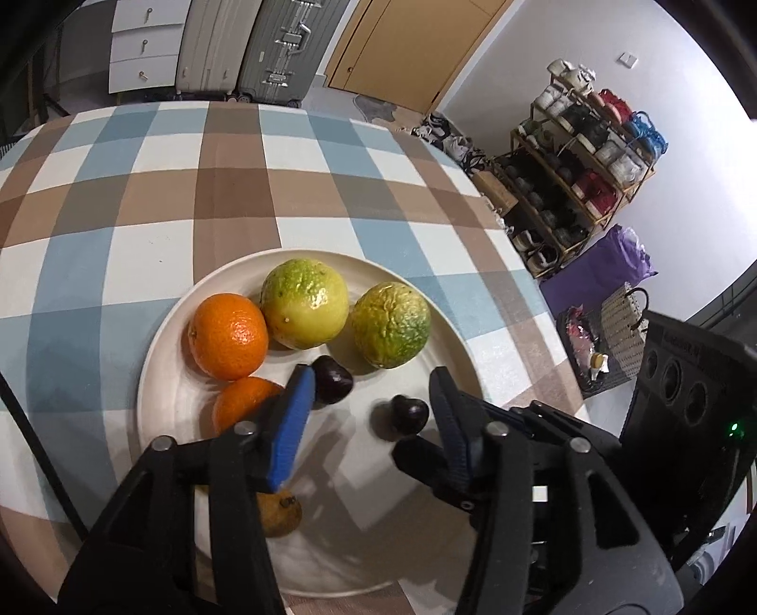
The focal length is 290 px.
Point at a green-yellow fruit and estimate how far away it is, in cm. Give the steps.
Position in the image: (303, 297)
Edges: (289, 260), (322, 343)
Apparent size = sqrt((322 - 289)^2 + (343 - 260)^2) = 89 px
Actual size: about 4.8 cm
Depth = focal length * actual size / apparent size = 290 * 4.8 / 89 = 15.6 cm
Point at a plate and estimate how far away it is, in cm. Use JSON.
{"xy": [372, 528], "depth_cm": 13.4}
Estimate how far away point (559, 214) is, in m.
1.329
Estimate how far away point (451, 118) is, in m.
2.306
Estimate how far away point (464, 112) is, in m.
2.161
